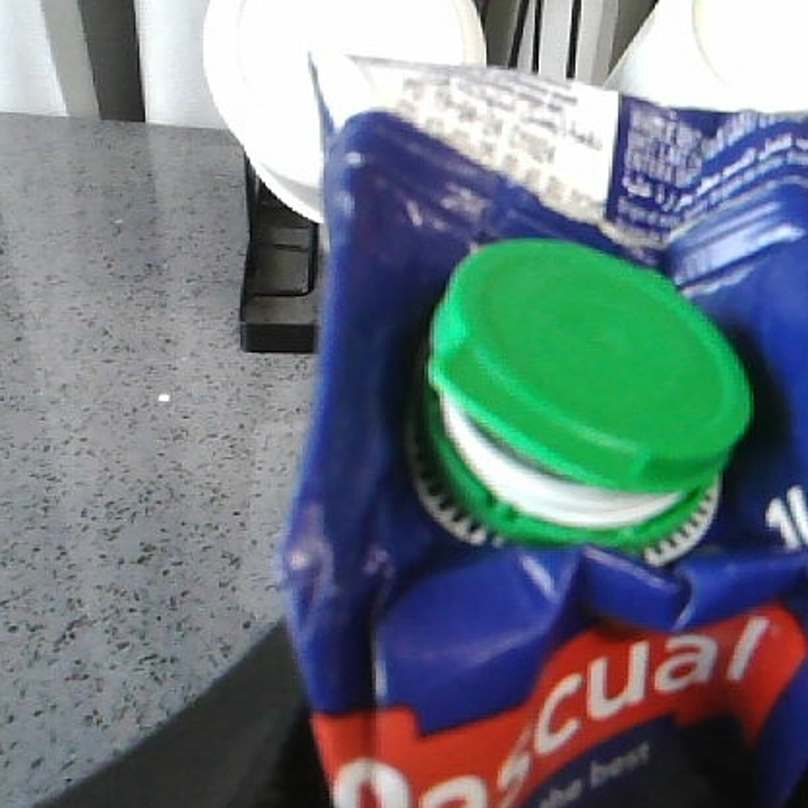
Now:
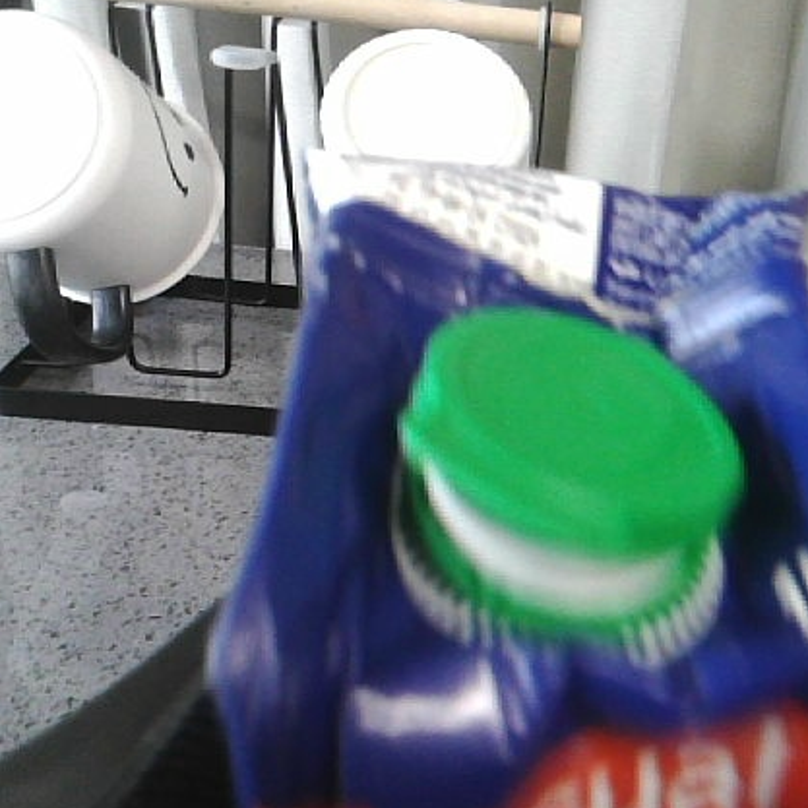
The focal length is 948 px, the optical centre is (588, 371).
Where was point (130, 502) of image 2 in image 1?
hidden
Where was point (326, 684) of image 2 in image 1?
on the gripper
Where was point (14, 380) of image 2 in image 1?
[250, 318]
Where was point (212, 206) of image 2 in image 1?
hidden
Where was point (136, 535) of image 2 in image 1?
hidden
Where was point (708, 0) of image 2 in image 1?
out of view
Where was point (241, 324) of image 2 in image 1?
hidden
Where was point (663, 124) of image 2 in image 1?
hidden
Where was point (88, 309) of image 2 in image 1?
hidden
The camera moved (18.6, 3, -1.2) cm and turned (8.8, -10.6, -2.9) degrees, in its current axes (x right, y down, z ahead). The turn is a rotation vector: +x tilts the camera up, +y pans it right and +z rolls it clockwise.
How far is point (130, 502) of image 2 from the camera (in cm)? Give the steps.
Same point in image 1: hidden, so can't triangulate
Estimated depth ≈ 36.6 cm
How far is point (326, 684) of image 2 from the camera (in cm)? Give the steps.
Same point in image 1: it moves with the camera, so can't triangulate
Estimated depth ≈ 7.9 cm
